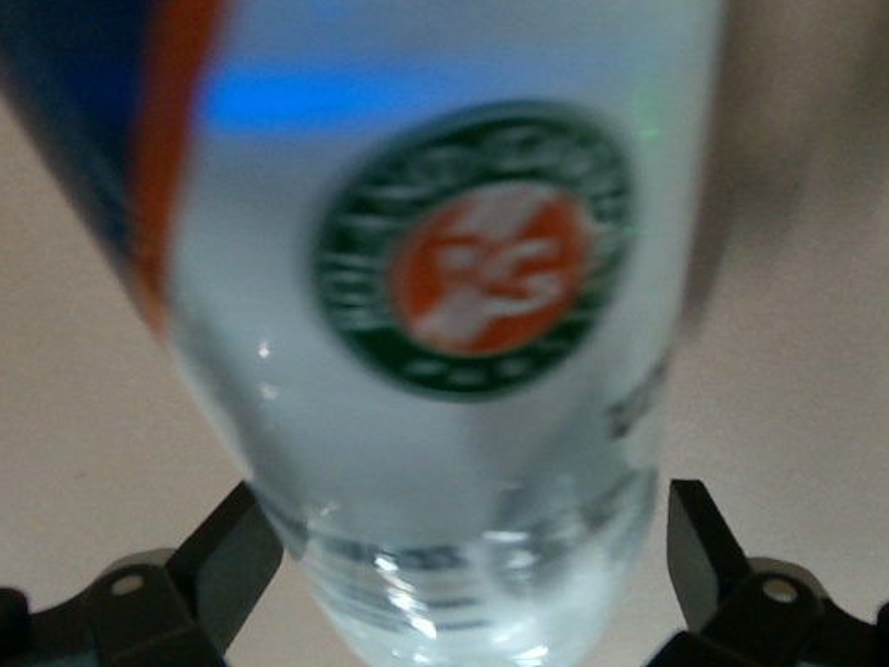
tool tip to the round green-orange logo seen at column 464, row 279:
8.1 centimetres.
